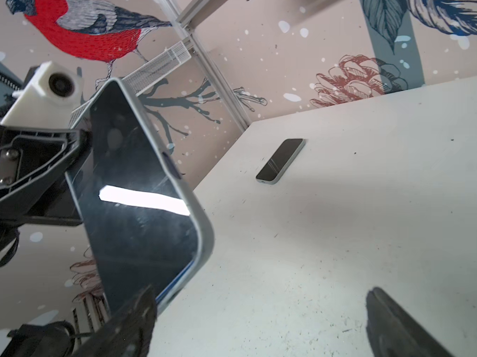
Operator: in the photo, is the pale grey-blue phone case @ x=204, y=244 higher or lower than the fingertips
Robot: higher
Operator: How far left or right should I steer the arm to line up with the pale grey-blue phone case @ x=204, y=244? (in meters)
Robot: left: 0.026 m
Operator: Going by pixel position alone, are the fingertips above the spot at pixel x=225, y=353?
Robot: yes
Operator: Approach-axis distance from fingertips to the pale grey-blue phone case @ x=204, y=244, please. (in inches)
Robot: 1.0 in
